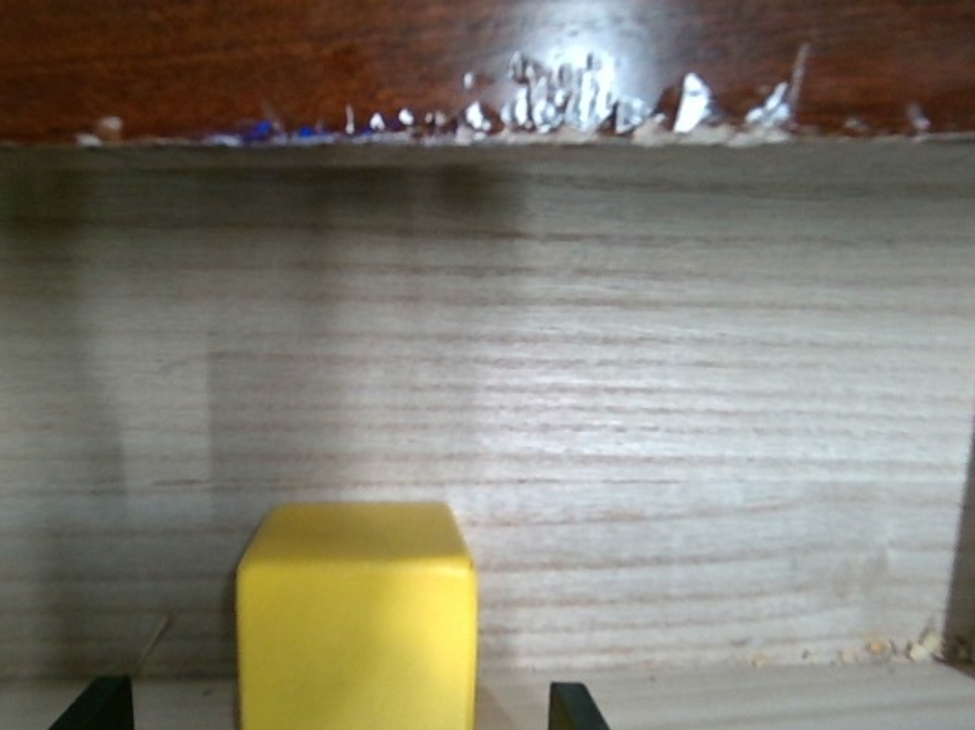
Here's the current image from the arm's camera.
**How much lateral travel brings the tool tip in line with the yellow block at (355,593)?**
Right 0.1 inches.

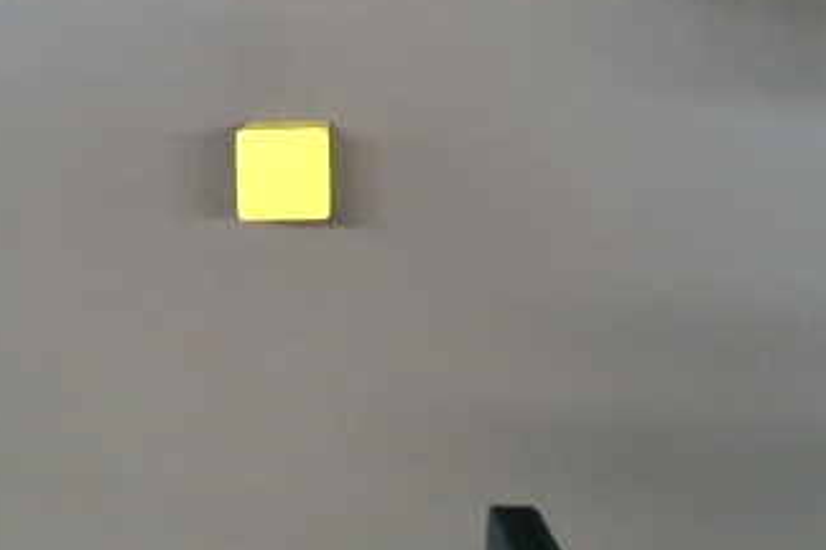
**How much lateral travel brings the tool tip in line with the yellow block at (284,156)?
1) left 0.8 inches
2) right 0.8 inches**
2

